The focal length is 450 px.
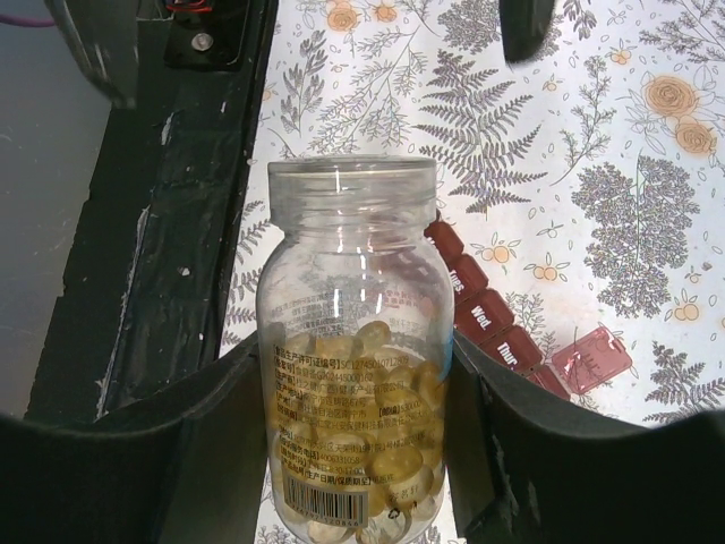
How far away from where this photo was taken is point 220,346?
1.033 ft

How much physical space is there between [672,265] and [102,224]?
16.80 inches

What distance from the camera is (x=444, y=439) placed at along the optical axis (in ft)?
0.409

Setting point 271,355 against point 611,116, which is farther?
point 611,116

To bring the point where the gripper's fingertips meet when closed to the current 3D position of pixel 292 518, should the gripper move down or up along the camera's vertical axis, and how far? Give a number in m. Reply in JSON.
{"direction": "down", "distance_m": 0.041}

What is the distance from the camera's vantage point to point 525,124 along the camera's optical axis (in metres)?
0.354

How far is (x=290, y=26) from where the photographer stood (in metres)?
0.399

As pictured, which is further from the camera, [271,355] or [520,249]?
[520,249]

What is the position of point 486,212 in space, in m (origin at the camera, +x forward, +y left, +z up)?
(0.332, -0.092, 0.048)

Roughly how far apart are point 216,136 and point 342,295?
0.320 metres

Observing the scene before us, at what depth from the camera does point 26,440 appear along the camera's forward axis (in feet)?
0.134

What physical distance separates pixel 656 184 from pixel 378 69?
0.238m

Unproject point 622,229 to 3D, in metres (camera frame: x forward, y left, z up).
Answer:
(0.322, -0.189, 0.035)

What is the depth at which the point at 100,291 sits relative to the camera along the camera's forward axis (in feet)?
1.086

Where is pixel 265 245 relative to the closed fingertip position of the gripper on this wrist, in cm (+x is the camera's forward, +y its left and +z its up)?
(18.5, 7.2, 4.3)

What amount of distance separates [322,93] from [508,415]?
1.157ft

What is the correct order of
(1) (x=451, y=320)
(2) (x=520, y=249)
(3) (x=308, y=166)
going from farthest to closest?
(2) (x=520, y=249)
(1) (x=451, y=320)
(3) (x=308, y=166)

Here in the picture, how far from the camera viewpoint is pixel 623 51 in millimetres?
370

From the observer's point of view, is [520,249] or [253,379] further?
[520,249]

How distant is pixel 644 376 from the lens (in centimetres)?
28.9

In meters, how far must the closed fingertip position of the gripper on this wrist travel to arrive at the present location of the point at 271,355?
0.046

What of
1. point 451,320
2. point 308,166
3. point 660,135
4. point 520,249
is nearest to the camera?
point 308,166

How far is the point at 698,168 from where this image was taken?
33.3 centimetres

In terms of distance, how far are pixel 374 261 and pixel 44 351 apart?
12.84 inches

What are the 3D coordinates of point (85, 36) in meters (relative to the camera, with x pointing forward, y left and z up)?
(0.091, 0.057, 0.050)

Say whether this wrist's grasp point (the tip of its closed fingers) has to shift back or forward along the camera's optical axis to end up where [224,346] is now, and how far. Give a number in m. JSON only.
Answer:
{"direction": "forward", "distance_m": 0.163}

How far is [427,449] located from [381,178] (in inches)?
2.57
